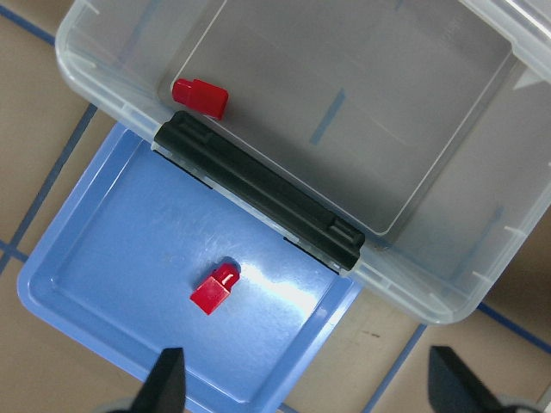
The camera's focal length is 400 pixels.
[INFO] depth of the point at <42, 61>: 451 millimetres.
[INFO] which nearer the point at <425, 215> or the point at <162, 360>: The point at <162, 360>.
[INFO] distance between the point at <425, 215> and the point at <9, 334>: 521 millimetres.
